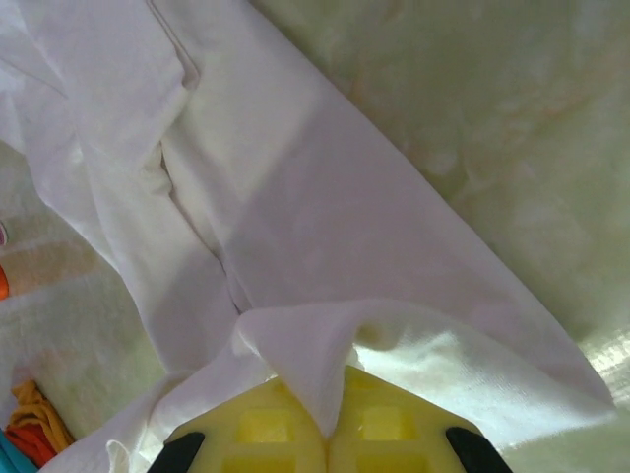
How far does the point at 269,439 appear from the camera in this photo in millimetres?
72

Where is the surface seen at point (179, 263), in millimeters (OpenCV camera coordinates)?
(-91, 17, 252)

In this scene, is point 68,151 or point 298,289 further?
point 68,151

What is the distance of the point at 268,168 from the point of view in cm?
20.8

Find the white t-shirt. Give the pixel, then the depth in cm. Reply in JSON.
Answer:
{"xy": [325, 197], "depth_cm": 19.5}

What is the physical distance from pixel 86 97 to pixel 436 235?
8.95 inches

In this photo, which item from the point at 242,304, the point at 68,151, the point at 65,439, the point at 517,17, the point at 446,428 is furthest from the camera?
the point at 65,439

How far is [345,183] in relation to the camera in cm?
18.8

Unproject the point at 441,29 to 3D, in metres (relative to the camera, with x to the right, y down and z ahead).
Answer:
(0.050, -0.084, 0.153)

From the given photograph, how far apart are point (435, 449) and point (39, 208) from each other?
1.389 feet

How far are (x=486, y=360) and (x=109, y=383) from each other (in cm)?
38.2

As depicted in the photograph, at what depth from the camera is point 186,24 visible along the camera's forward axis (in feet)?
0.677

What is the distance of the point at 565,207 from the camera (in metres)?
0.146

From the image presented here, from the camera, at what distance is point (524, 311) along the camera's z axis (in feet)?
0.517

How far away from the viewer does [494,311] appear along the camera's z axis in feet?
0.534

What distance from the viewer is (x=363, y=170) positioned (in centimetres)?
18.3

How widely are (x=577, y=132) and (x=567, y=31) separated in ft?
0.115

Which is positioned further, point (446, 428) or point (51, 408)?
point (51, 408)
